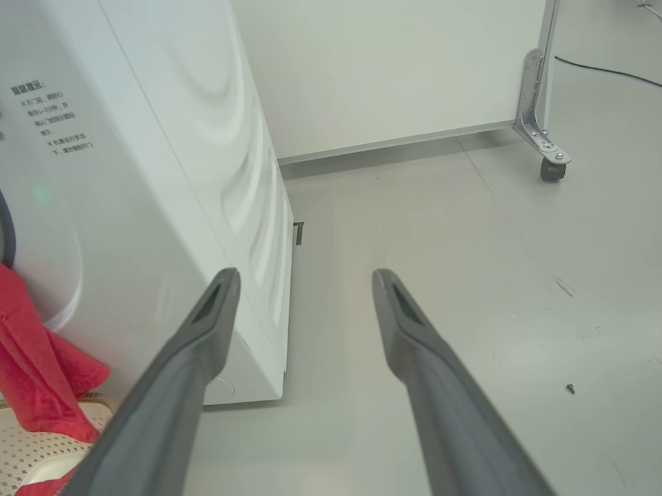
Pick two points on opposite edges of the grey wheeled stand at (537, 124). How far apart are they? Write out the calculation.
Actual span ≈ 24.4 cm
Endpoints: (523, 70), (552, 181)
Span in pixels = √((552 − 523)² + (181 − 70)²) = 115 px
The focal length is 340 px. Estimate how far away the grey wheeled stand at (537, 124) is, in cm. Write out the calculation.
Distance from the camera = focal length × actual span ÷ span in pixels = 340 × 24.4 ÷ 115 = 72.1 cm
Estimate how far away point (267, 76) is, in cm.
72.6
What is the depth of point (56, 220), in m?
0.27
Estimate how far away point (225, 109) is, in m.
0.39
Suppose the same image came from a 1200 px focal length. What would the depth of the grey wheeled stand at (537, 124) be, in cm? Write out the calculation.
Distance from the camera = focal length × actual span ÷ span in pixels = 1200 × 24.4 ÷ 115 = 254.6 cm
